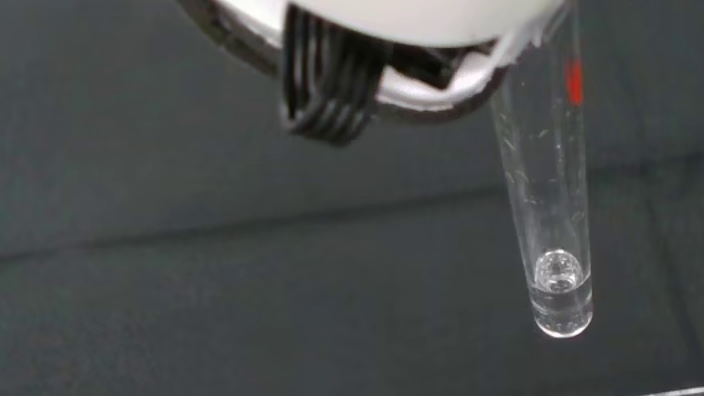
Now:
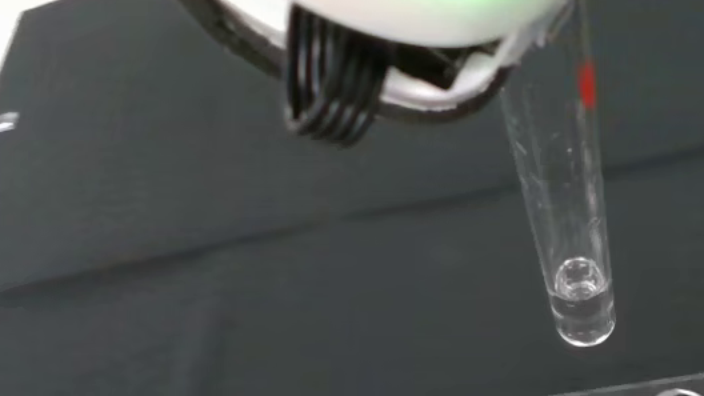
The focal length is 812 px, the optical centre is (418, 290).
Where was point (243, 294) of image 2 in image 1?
out of view
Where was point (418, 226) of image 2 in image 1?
[162, 260]
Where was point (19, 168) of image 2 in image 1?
out of view
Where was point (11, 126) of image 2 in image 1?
out of view
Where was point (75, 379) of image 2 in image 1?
out of view
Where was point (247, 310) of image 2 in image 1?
out of view
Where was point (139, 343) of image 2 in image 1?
out of view
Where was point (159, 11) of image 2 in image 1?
out of view
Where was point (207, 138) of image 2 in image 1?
out of view
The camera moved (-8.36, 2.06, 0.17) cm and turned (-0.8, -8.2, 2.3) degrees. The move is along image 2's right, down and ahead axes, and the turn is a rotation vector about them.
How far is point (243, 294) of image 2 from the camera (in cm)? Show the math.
Same point in image 1: out of view, so can't triangulate
Estimated depth ≈ 52.5 cm
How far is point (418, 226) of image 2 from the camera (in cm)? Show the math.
Same point in image 1: (162, 260)
Lens distortion: small
Corrected for the turn = (162, 260) rotated by (0.8, 8.2, -2.3) degrees = (284, 258)
Disparity in x = 284 - 418 = -134 px
Pixels from centre = 284 - 418 = -134 px
Depth = (focal length · move right - pixels from centre · move ahead) / disparity = (812 · (-8.36) - (-134) · 0.17) / (-134) = (-6788.32 - (-22.78)) / (-134) = -6765.54 / (-134) = 50.5 cm
